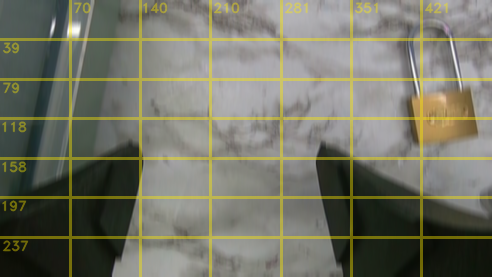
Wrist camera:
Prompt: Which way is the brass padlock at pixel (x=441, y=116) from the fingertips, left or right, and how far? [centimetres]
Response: 18.6 to the right

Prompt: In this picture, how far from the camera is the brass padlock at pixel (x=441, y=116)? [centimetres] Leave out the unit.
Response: 29.8

